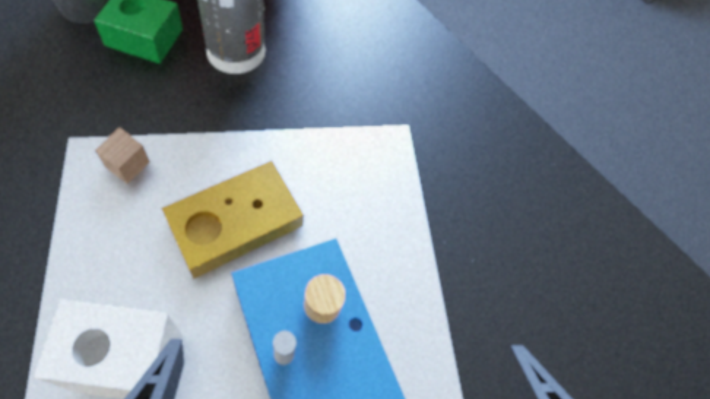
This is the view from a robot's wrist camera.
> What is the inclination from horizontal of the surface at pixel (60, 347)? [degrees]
0 degrees
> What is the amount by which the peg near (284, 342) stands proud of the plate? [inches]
1.5 inches
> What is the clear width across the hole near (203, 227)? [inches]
1.1 inches
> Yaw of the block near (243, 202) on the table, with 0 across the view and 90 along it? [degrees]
31 degrees
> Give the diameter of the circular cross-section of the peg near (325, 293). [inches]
1.0 inches
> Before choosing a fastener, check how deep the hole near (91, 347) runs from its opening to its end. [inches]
0.8 inches
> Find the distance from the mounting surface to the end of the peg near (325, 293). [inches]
1.0 inches
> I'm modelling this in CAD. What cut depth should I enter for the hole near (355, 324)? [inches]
0.3 inches
